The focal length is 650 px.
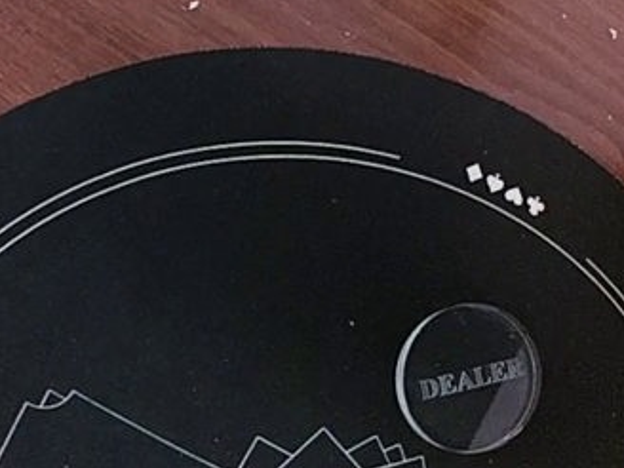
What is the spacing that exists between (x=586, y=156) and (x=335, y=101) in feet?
0.412

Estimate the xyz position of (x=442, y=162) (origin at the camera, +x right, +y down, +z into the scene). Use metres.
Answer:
(0.057, -0.031, 0.279)

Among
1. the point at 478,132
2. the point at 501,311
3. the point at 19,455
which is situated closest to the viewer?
the point at 19,455

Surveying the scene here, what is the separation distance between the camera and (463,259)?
0.270 metres

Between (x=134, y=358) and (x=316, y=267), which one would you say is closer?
(x=134, y=358)

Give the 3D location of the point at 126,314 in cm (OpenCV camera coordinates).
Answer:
(-7.1, 3.2, 24.2)

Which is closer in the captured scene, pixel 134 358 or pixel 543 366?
pixel 134 358

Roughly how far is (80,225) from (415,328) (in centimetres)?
14.1

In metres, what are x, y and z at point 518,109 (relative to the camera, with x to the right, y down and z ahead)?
(0.099, -0.059, 0.295)

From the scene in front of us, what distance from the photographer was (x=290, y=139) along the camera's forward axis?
0.885 ft

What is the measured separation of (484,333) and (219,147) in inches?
5.24

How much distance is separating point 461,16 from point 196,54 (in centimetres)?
13.2

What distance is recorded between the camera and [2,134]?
0.250 m

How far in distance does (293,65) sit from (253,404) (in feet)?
0.476

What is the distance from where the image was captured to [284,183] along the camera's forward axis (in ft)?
0.869

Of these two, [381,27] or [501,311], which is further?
[381,27]

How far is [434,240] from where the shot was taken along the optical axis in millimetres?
269

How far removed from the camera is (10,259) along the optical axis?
239mm

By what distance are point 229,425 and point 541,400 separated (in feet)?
0.431

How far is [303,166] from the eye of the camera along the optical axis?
268 mm

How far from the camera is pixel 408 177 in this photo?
27.4 centimetres

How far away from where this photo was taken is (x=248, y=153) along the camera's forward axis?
0.870 ft

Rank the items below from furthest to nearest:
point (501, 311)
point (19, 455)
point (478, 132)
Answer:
point (478, 132)
point (501, 311)
point (19, 455)
